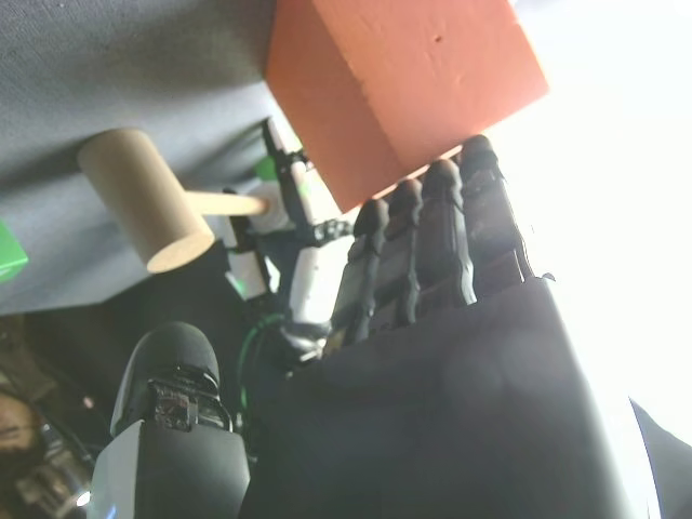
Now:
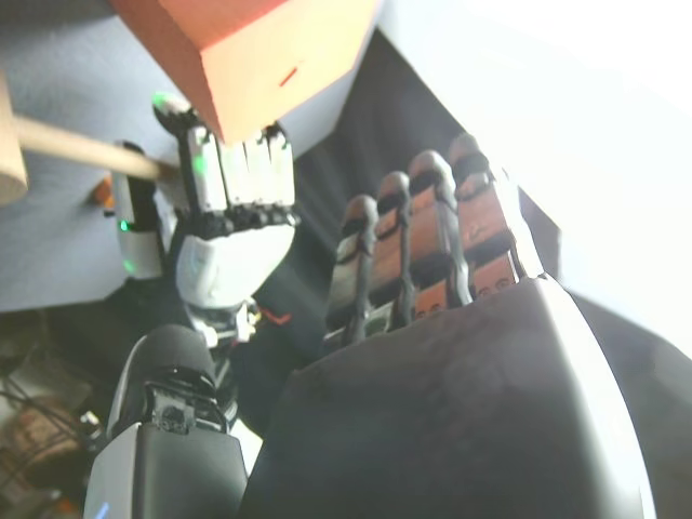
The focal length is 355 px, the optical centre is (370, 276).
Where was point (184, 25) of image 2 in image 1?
[399, 151]
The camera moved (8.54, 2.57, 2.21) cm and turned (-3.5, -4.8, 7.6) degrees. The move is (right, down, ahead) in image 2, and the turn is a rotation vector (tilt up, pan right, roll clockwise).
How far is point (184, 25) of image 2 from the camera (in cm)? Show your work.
Same point in image 1: (399, 151)
Lens distortion: small
With the camera's turn undone = (399, 151) rotated by (3.5, 4.8, -7.6) degrees = (411, 120)
Shift in x = 411 - 184 = 227 px
Pixels from centre = 411 - 370 = 41 px
Depth = (focal length * move right - pixels from centre * move ahead) / shift = (355 * 8.54 - 41 * 2.21) / 227 = (3031.7 - 90.61) / 227 = 2941.09 / 227 = 13.0 cm
